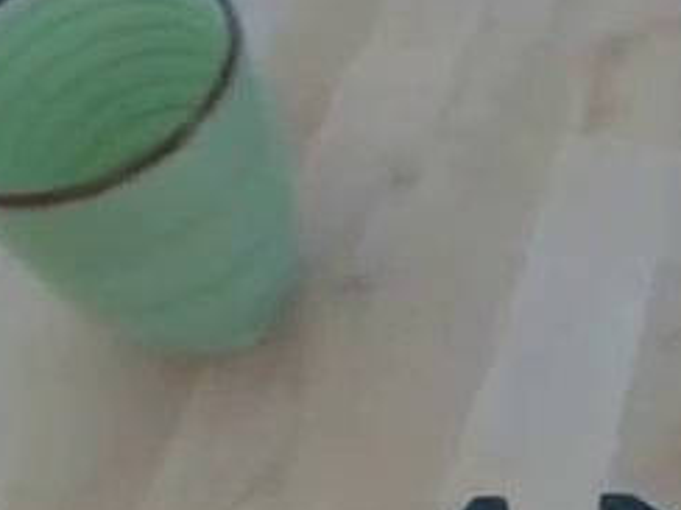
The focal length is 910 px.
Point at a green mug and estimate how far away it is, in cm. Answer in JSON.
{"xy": [99, 143], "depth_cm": 28.5}
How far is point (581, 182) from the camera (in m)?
0.33
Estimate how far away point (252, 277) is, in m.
0.27
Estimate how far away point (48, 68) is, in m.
0.26
